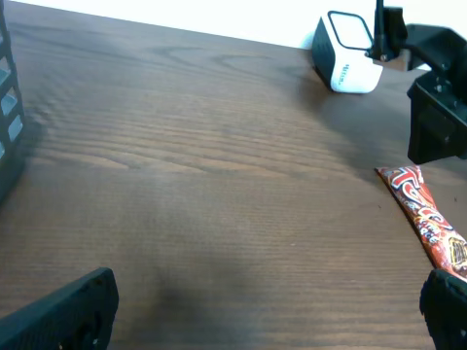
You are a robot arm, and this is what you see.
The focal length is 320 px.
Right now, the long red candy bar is 26.9 cm from the gripper tips.
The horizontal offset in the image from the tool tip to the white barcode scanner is 12.2 cm to the right.
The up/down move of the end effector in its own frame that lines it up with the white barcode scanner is 0.3 cm up.
